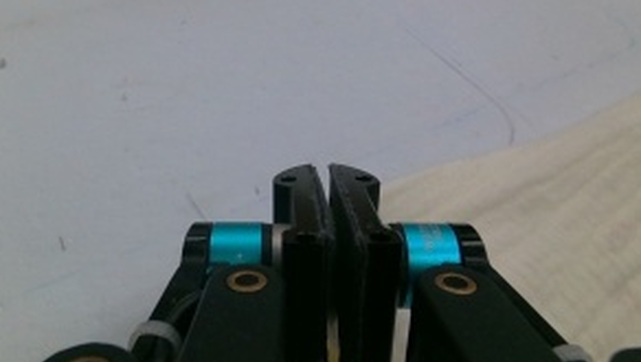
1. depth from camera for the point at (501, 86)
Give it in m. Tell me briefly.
In this image, the depth of the point at (501, 86) is roughly 0.236 meters.
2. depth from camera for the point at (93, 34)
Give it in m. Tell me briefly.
In this image, the depth of the point at (93, 34) is roughly 0.215 meters.
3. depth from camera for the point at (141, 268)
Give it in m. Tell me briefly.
In this image, the depth of the point at (141, 268) is roughly 0.141 meters.
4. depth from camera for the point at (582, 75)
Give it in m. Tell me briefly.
In this image, the depth of the point at (582, 75) is roughly 0.253 meters.
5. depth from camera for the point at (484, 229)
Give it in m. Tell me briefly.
In this image, the depth of the point at (484, 229) is roughly 0.175 meters.
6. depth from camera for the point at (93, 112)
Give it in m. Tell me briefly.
In this image, the depth of the point at (93, 112) is roughly 0.181 meters.
